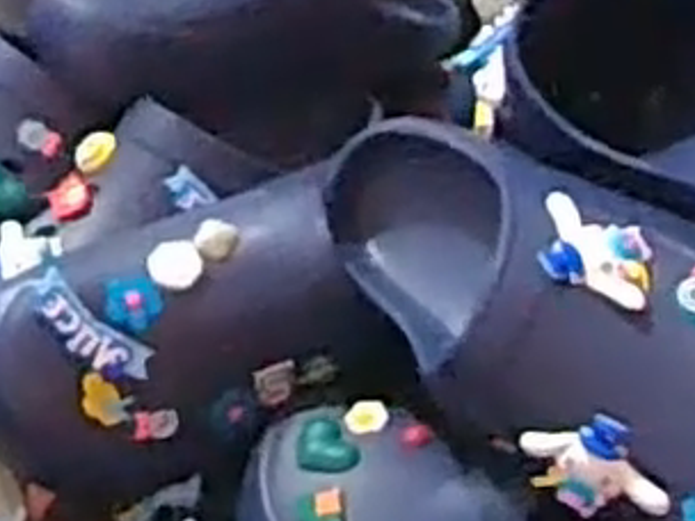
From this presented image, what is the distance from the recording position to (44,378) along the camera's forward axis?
0.65 meters

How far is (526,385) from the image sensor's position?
0.57 metres

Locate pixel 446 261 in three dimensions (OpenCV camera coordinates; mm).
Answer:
(46, 1, 681)

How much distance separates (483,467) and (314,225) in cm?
14.7

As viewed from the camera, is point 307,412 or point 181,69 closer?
point 307,412

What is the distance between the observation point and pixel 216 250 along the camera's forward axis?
2.220ft

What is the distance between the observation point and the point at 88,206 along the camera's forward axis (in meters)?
0.77

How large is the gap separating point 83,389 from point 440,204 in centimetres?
18.2

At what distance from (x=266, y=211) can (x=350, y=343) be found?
0.07 metres

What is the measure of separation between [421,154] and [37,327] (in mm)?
190

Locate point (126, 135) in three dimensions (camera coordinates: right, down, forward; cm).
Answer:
(-11.5, -6.4, 77.7)

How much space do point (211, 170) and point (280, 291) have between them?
0.355ft

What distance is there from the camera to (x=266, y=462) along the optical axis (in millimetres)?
677

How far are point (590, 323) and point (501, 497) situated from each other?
0.296 feet

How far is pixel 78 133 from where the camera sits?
804 millimetres

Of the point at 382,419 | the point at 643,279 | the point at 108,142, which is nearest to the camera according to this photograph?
the point at 643,279

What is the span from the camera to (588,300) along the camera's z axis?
0.56 m

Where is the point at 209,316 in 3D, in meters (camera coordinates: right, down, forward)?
(-0.063, 0.026, 0.675)

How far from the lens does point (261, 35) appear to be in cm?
85.7

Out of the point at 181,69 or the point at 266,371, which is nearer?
the point at 266,371

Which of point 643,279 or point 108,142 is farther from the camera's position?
point 108,142

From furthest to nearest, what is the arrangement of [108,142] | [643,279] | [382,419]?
[108,142] > [382,419] > [643,279]

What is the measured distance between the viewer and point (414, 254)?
2.246 ft
